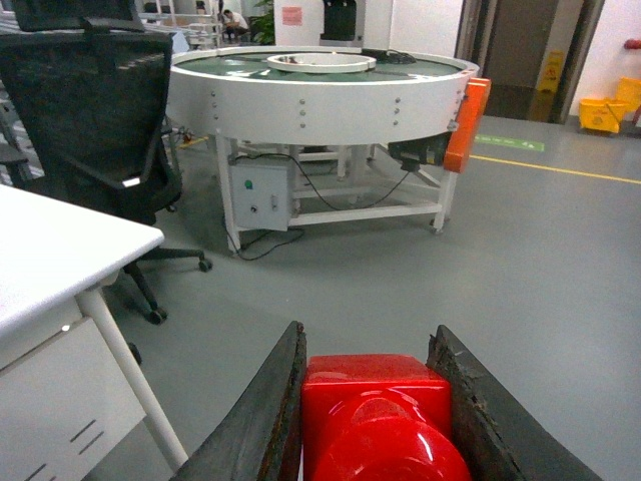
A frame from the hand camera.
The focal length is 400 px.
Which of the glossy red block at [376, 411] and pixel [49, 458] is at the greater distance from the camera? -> Pixel [49, 458] is deeper.
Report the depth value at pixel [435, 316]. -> I'd estimate 166.3 centimeters.
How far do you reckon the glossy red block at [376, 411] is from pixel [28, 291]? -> About 60.8 centimeters, straight-line.
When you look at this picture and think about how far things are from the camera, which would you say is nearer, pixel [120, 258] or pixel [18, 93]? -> Pixel [120, 258] is nearer.
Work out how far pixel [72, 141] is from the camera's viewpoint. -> 125.1 centimeters.
